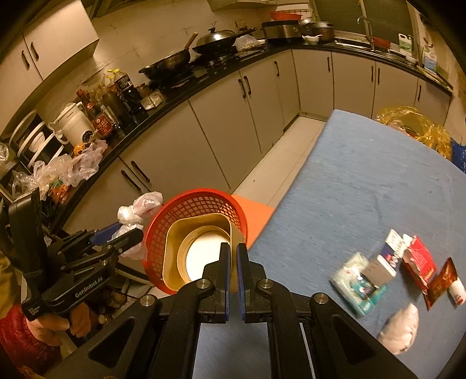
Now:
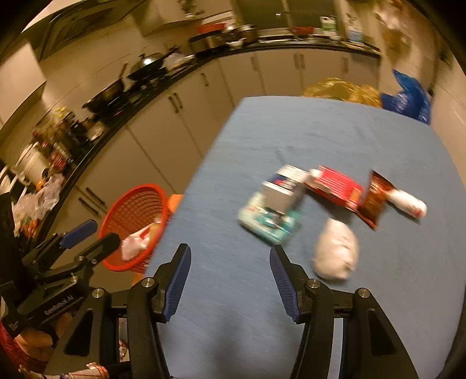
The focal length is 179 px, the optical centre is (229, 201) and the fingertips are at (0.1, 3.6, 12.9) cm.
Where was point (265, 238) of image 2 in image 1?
[352, 306]
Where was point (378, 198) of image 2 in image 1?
[444, 286]
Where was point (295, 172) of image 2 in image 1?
[398, 242]
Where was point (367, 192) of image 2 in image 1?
[438, 275]
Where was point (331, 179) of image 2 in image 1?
[419, 255]
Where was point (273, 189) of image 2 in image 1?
[381, 265]
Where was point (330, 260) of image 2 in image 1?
[396, 341]
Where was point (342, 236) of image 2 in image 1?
[414, 323]
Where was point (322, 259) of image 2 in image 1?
[391, 338]
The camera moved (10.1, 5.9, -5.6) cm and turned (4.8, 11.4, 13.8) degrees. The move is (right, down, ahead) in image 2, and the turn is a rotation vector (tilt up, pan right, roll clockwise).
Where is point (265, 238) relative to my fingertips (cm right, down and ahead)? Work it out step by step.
Same point in image 1: (352, 306)
Lens distortion: too large to triangulate
Depth by eye: about 23.6 cm
Right of the camera: about 4.9 cm
Down from the camera: about 5.0 cm
From the fingertips = (right, down, depth) - fingertips = (4.9, 5.0, 23.6) - (0.1, 3.6, 12.9) = (4.8, 1.4, 10.7) cm
Would the fingertips close on that exact spot? no
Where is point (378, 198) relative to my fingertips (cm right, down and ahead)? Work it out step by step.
Same point in image 1: (444, 286)
Lens distortion: too large to triangulate
Depth by eye: about 18.9 cm
Right of the camera: about 21.2 cm
Down from the camera: about -0.4 cm
From the fingertips = (right, down, depth) - fingertips = (21.2, -0.4, 18.9) - (0.1, 3.6, 12.9) = (21.1, -4.0, 6.0) cm
Would the fingertips close on that exact spot? no
